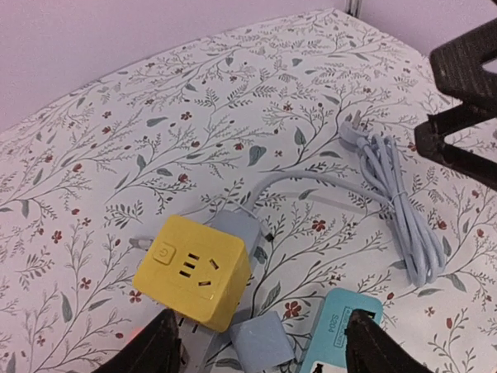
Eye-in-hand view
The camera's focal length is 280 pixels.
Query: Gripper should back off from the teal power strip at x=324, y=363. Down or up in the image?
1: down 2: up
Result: 2
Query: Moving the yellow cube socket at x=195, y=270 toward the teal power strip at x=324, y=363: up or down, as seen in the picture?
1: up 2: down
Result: 2
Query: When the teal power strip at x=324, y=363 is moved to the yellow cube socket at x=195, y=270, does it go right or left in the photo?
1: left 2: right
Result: 1
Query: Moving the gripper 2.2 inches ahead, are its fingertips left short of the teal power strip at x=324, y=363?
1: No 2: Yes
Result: 1
